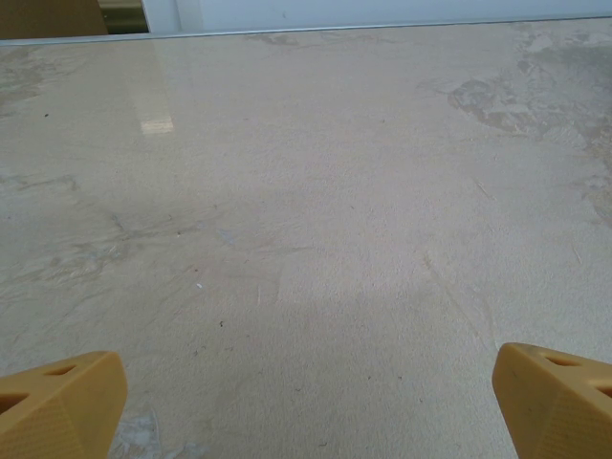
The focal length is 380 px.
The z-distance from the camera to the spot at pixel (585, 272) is 20.2 cm.
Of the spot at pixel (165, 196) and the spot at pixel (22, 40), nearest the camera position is the spot at pixel (165, 196).
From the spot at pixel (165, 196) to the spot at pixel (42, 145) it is 10.4 cm.
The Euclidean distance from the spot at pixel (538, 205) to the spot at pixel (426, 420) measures 15.9 cm.
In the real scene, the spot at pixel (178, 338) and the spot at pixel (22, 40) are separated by 35.3 cm, point to point.
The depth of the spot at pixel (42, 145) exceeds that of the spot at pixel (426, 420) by 10.0 cm.
